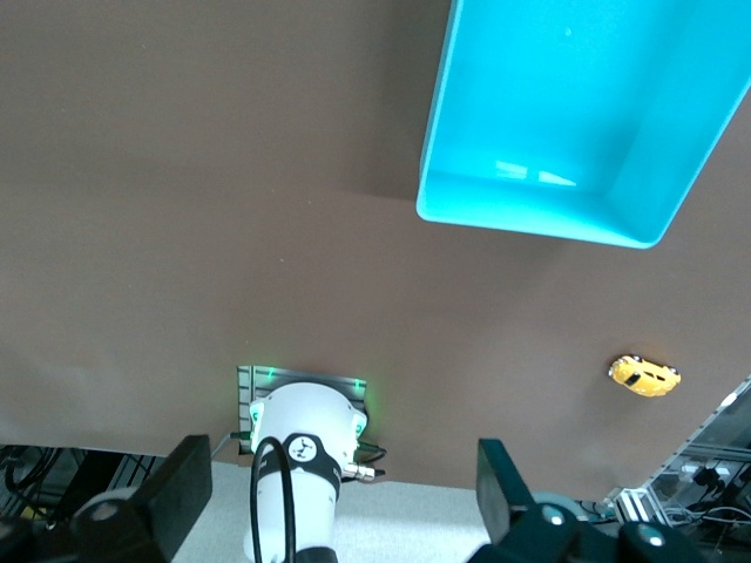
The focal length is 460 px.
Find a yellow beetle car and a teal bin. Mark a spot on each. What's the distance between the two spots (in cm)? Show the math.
Yellow beetle car: pixel (643, 375), depth ≈ 65.0 cm
Teal bin: pixel (552, 211), depth ≈ 46.5 cm
Difference in the image plane ≈ 29.1 cm
Depth difference = 65.0 - 46.5 = 18.5 cm
Total distance = √(difference in the image plane² + depth difference²) = √(29.1² + 18.5²) = 34.5 cm
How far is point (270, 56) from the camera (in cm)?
43.8
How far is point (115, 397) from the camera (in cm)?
73.3
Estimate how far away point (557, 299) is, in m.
0.608
